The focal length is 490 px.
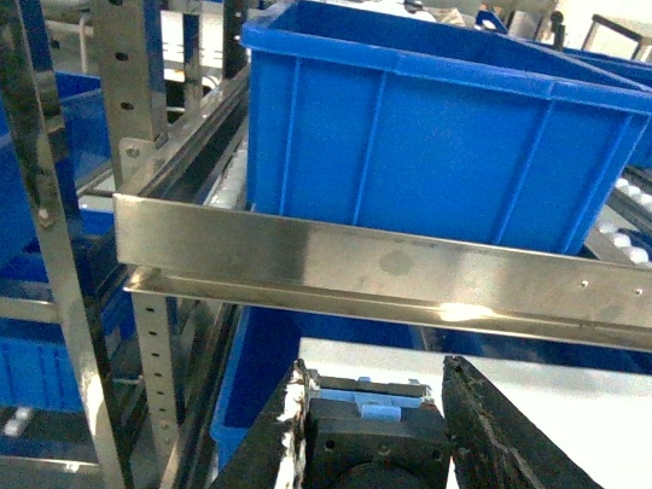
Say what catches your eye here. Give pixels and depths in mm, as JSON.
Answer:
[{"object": "steel rail", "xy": [421, 274], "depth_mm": 448}, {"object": "large blue bin", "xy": [446, 135], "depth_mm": 399}]

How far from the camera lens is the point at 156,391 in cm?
79.2

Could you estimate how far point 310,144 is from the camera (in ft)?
1.317

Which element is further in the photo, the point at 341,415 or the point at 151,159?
the point at 151,159

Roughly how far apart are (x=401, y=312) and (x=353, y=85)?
0.717ft

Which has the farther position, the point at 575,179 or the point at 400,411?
the point at 575,179

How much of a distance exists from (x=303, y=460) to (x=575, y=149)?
0.406 m

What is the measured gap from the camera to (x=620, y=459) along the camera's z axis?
1.610 feet

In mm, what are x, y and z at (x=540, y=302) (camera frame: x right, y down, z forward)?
(208, 56, 467)

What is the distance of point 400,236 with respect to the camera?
0.427 m

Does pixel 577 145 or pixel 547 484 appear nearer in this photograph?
pixel 547 484

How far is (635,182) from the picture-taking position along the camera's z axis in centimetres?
99.0

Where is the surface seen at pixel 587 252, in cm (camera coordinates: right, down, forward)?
(26.5, 0.8, 48.9)

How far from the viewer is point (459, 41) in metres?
0.825

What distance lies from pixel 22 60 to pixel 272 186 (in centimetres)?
26.3

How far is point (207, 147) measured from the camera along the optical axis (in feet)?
2.003

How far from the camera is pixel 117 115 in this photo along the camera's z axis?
518 millimetres

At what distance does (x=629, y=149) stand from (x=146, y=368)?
690 millimetres
